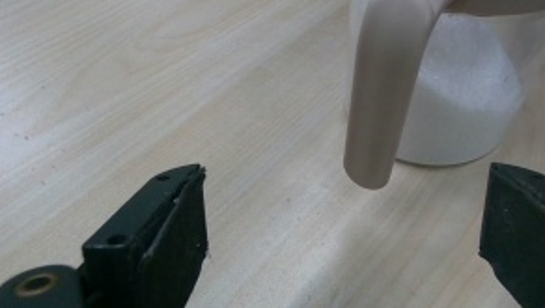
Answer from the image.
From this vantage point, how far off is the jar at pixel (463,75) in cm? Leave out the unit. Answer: 13.6
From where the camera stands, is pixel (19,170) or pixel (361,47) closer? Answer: pixel (361,47)
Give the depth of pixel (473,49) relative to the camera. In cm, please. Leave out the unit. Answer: 12.6
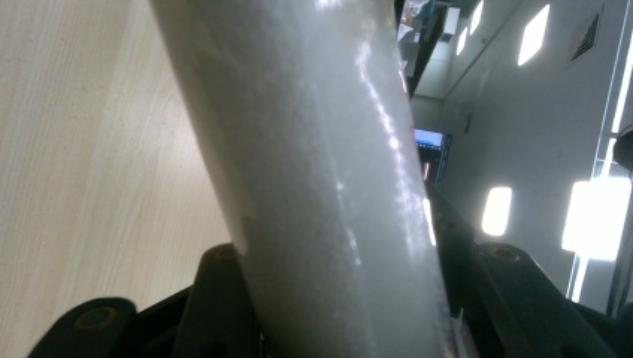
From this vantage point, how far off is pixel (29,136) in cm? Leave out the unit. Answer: 17.6
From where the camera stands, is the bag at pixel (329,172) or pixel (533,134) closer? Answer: bag at pixel (329,172)
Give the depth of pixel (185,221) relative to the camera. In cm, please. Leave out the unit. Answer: 36.7
